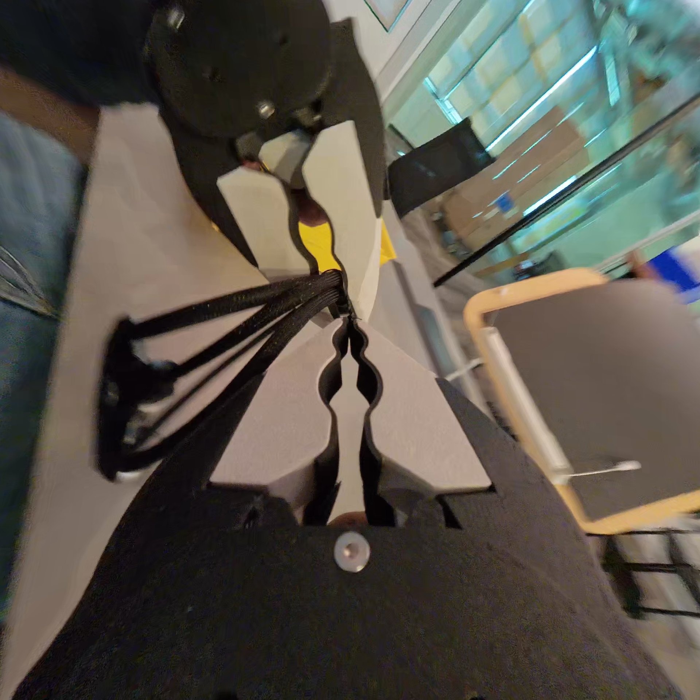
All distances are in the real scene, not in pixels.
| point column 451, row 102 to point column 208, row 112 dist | 6.06 m |
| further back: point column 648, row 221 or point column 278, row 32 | point column 648, row 221 |
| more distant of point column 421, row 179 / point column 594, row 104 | point column 594, row 104 |
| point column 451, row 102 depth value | 4.58 m |
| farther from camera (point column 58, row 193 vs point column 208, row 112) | point column 58, row 193 |
